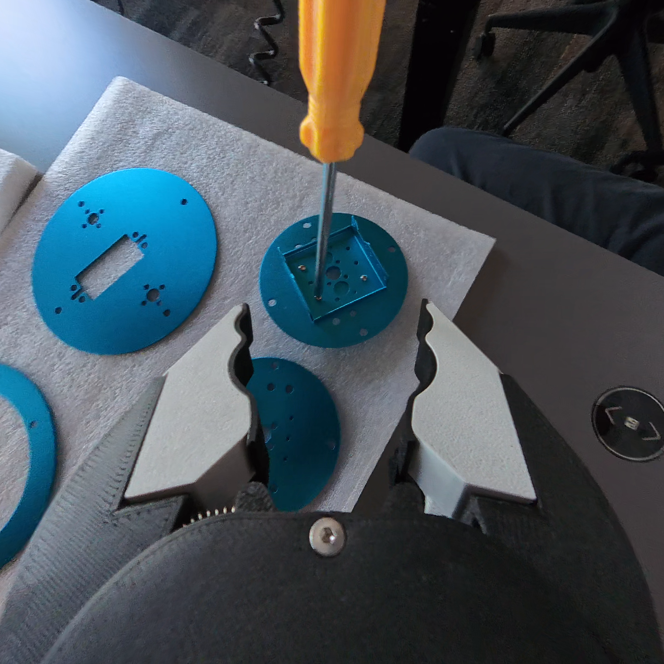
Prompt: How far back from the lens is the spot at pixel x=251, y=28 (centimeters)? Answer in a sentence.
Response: The distance from the camera to the spot at pixel x=251, y=28 is 110.4 cm.

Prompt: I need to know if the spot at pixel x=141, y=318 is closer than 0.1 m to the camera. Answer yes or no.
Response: no

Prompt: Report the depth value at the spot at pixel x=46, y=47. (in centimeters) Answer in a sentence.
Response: Along the camera's viewing axis, the spot at pixel x=46, y=47 is 23.2 cm out.

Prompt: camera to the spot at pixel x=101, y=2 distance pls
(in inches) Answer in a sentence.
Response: In this image, the depth of the spot at pixel x=101, y=2 is roughly 47.3 in.

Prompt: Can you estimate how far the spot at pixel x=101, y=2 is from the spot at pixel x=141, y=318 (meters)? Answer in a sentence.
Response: The spot at pixel x=141, y=318 and the spot at pixel x=101, y=2 sit about 1.851 m from each other.

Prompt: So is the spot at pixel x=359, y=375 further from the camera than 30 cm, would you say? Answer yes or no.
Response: no

